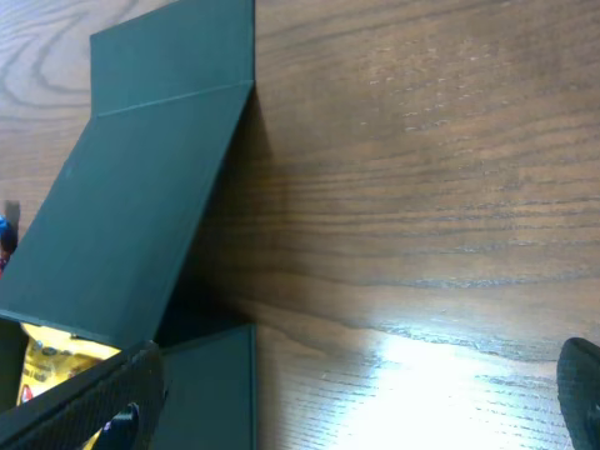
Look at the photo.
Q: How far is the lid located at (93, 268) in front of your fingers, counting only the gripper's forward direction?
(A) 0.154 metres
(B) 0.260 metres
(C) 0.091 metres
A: A
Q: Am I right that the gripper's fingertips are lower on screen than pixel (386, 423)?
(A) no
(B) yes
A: A
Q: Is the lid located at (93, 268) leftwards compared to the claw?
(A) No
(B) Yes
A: B
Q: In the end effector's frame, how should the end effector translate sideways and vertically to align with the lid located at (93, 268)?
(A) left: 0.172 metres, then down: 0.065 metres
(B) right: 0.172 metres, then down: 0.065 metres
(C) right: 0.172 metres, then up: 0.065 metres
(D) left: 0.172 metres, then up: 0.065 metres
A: A
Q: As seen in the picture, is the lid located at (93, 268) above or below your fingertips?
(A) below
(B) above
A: B
